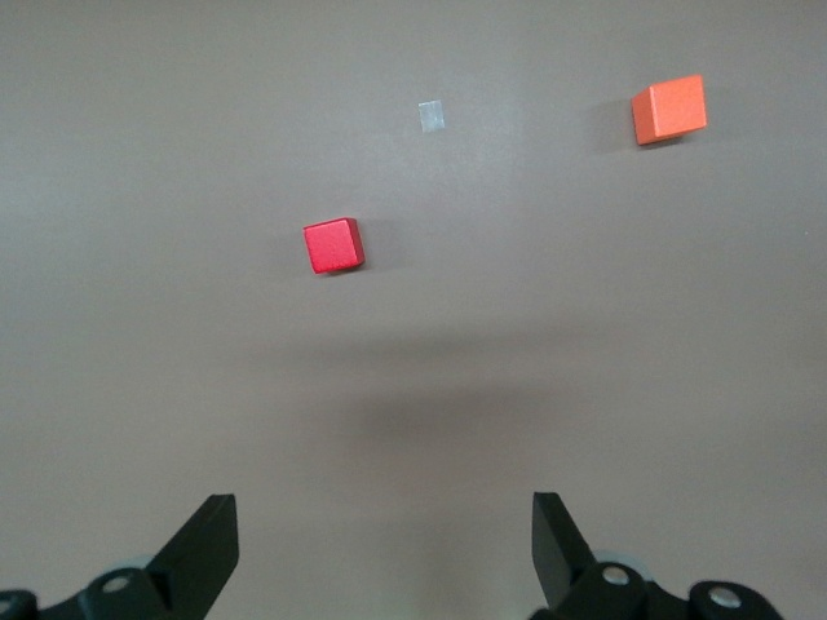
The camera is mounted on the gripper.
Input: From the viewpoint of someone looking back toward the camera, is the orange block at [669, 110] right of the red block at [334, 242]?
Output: no
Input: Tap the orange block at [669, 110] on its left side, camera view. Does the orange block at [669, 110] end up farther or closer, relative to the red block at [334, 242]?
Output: farther
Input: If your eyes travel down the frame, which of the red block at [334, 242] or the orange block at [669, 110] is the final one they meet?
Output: the red block
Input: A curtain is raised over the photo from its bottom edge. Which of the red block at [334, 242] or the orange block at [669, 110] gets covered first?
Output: the red block
